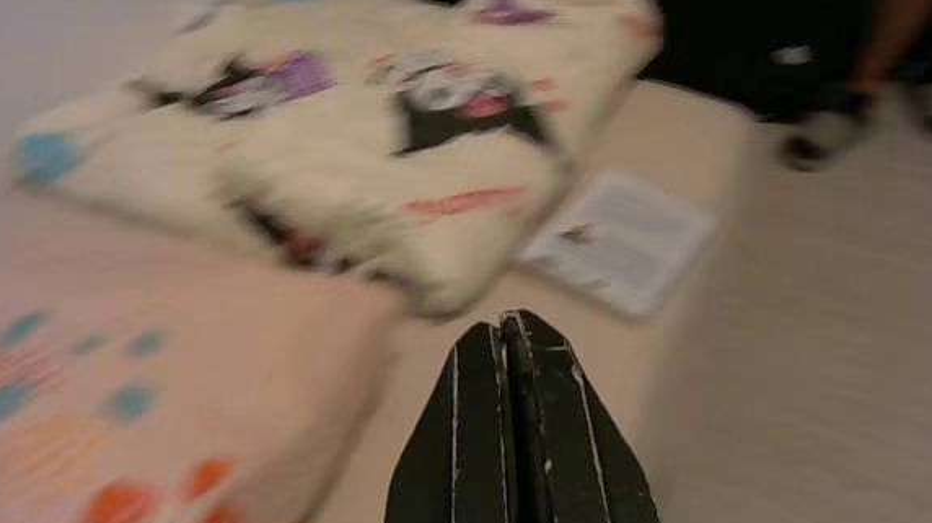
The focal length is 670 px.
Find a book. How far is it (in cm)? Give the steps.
Pixel: (626, 240)
Edges: (559, 210), (681, 271)
Span in pixels = sqrt((681 - 559)^2 + (271 - 210)^2) = 136 px
Actual span: about 16.0 cm
Depth = focal length * actual span / span in pixels = 670 * 16.0 / 136 = 78.8 cm
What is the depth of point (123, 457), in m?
0.40
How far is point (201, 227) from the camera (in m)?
0.78
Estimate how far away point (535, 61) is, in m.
0.88
